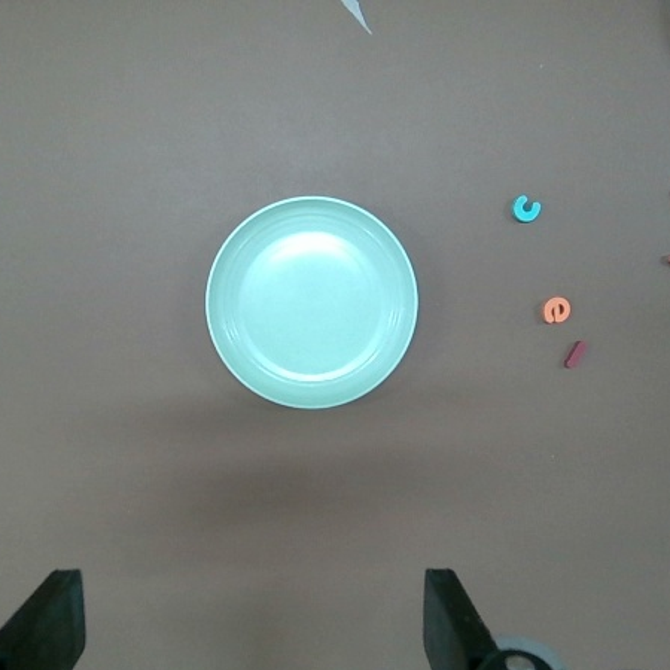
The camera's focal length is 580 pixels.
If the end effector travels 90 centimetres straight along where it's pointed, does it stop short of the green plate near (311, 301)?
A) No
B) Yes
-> A
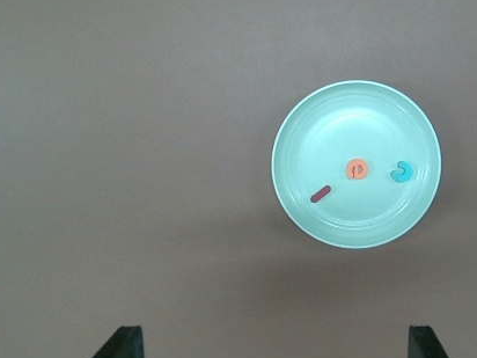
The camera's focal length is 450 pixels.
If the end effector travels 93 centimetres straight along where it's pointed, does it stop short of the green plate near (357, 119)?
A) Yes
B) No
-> B
